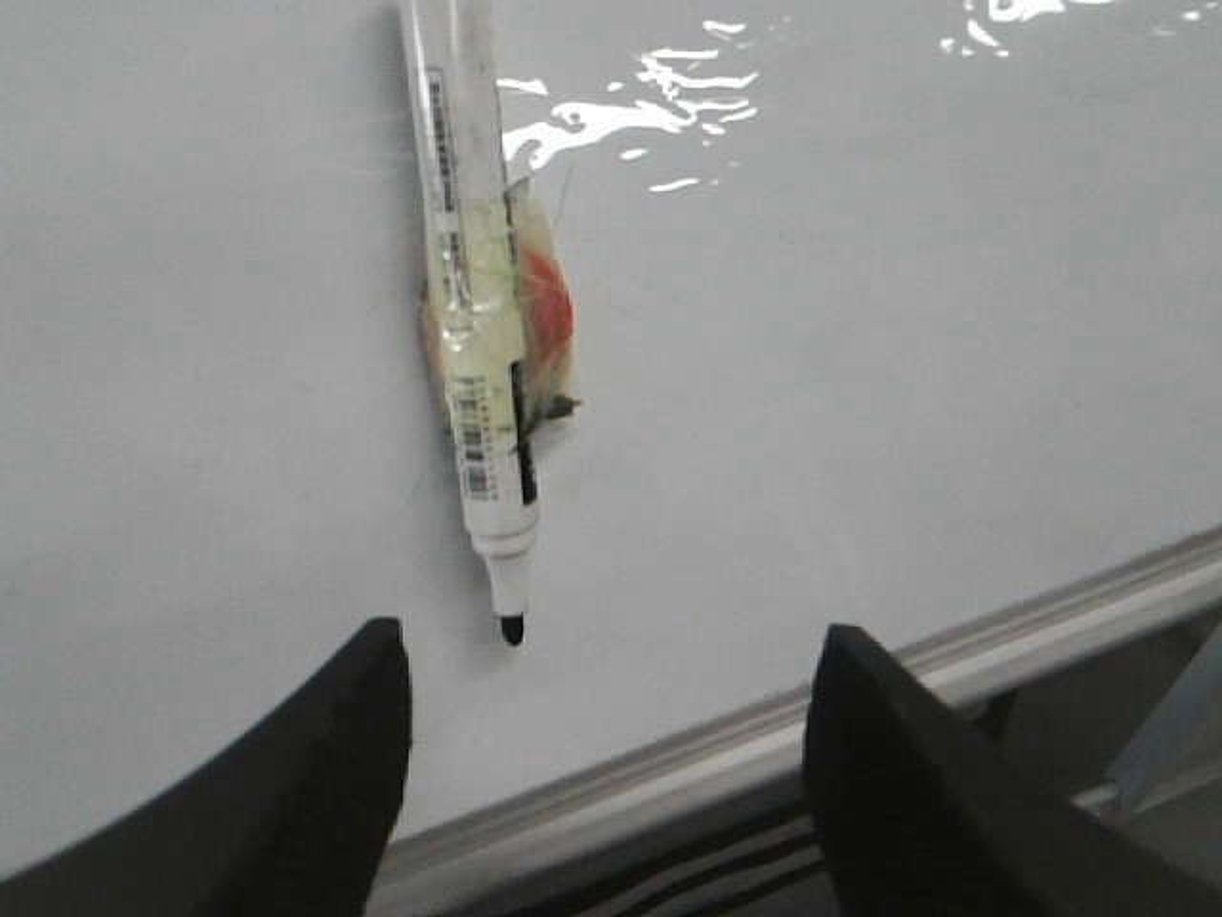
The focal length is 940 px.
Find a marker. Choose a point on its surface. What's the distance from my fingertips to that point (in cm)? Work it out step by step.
Where the fingertips would meet: pixel (608, 688), depth ≈ 11.6 cm
Marker: pixel (476, 325), depth ≈ 18.2 cm
Forward = object depth - fingertip depth = 18.2 - 11.6 = 6.6 cm
Right of the fingertips ≈ -2.6 cm
Down from the fingertips ≈ -5.1 cm
Straight-line distance = sqrt(forward^2 + right^2 + down^2) = sqrt(6.6^2 + (-2.6)^2 + (-5.1)^2) = 8.7 cm
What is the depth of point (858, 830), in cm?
9.8
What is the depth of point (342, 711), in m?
0.09
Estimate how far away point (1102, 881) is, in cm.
6.7
